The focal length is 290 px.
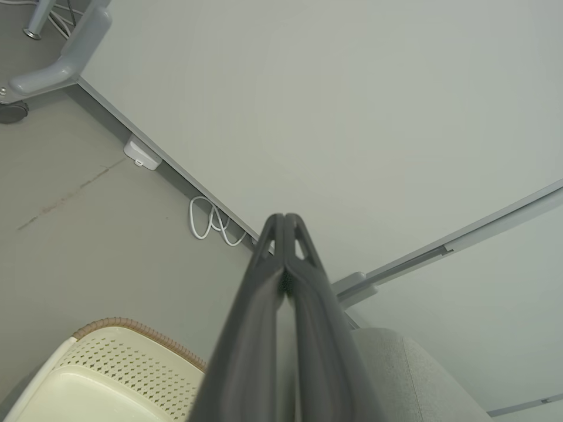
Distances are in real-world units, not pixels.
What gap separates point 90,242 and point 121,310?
14.6 cm

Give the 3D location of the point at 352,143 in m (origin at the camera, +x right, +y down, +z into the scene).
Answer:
(0.171, -0.163, 0.677)

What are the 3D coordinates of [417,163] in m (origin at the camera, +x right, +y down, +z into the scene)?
(0.338, -0.117, 0.688)

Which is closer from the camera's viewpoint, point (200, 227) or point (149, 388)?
point (149, 388)

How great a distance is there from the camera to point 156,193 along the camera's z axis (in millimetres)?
759

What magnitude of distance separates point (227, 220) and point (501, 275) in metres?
0.872

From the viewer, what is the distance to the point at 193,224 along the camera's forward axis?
2.626 feet

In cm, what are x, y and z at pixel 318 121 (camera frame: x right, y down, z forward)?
(8.7, -20.9, 65.6)

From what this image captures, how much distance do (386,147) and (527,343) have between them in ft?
3.262

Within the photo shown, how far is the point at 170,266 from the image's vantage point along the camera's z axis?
675 mm

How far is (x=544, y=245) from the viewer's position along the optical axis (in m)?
0.776

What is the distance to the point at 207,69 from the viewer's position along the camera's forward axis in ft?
2.024

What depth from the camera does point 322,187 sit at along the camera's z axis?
753 millimetres

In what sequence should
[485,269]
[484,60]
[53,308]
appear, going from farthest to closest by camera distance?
[485,269]
[484,60]
[53,308]

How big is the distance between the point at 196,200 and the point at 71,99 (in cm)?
39.5

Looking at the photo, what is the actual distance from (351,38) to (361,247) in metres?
0.558

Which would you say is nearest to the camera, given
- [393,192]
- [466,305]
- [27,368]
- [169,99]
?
[27,368]

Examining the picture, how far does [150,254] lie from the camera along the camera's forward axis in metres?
0.653

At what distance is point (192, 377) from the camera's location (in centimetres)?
45.0

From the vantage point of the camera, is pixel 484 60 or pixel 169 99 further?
pixel 169 99

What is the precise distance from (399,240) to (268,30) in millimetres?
643

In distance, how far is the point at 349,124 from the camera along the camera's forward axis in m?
0.651
